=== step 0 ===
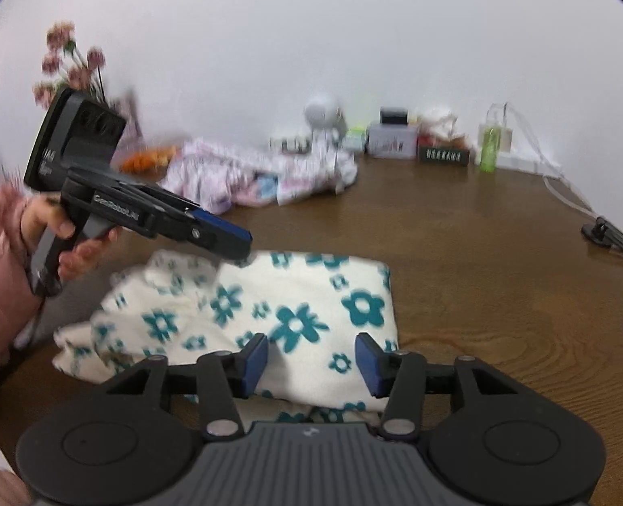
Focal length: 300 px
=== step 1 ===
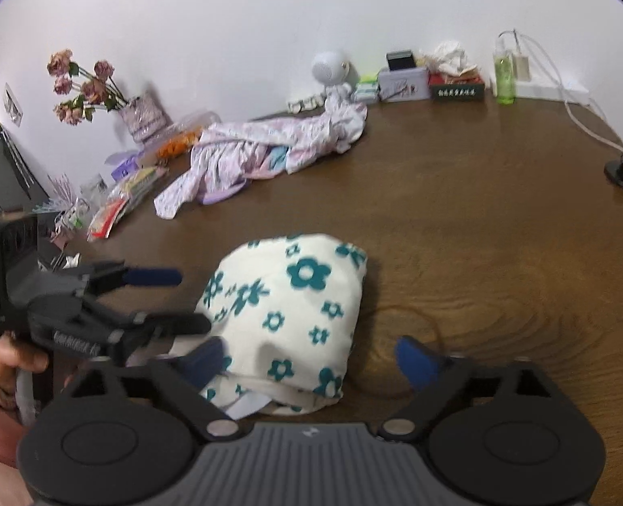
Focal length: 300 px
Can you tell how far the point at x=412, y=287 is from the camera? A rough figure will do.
0.24 m.
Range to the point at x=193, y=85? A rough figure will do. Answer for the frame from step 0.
0.72 m.
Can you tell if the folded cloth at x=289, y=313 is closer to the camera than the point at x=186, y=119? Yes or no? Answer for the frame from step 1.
Yes.
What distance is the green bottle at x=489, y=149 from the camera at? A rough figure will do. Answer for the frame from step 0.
0.51 m.
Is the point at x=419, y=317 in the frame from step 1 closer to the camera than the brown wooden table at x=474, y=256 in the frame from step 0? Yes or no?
Yes.
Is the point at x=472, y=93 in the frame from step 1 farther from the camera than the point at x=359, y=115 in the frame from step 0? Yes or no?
No.
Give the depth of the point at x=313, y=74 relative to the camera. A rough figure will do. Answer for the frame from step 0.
0.63 m.
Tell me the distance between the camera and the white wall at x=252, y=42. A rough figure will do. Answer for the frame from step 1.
0.63 m.
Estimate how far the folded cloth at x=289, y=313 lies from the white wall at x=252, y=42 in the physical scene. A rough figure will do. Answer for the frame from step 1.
0.74 m.
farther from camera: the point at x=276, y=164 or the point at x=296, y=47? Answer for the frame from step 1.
The point at x=296, y=47.
